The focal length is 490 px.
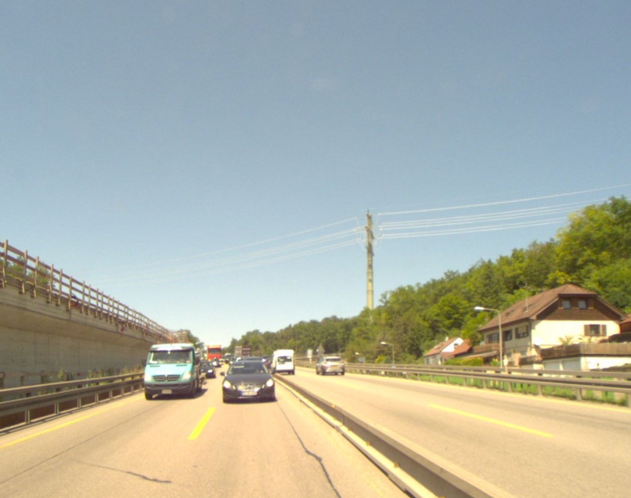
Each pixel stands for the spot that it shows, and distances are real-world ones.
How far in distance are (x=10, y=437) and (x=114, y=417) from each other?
3.71 meters

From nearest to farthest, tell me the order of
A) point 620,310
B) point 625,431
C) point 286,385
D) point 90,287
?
point 625,431
point 286,385
point 90,287
point 620,310

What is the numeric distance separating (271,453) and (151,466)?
2060mm

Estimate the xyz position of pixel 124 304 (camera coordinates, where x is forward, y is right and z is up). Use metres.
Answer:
(33.73, -13.79, -3.83)

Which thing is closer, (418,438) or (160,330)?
(418,438)

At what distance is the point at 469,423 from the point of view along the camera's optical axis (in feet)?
37.6

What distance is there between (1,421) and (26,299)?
955cm

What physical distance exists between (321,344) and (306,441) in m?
53.6

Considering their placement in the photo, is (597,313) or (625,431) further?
(597,313)

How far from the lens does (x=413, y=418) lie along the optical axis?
12326 millimetres

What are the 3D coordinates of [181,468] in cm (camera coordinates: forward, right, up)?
(681, -206, -330)

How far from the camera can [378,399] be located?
17370 mm

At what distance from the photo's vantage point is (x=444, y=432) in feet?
33.0

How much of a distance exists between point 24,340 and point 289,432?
15.3m

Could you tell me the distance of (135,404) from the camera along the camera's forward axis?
17188 millimetres

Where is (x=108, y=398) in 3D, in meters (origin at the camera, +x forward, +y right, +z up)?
(20.49, -9.48, -6.65)

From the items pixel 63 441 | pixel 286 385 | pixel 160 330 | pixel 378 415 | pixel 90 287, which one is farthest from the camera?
pixel 160 330

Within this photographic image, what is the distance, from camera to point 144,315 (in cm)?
4065

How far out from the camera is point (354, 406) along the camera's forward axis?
15.5 metres

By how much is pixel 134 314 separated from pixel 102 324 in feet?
28.9

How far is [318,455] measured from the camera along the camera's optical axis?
7789 mm

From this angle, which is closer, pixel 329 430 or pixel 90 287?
pixel 329 430

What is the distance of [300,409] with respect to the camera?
14570 mm
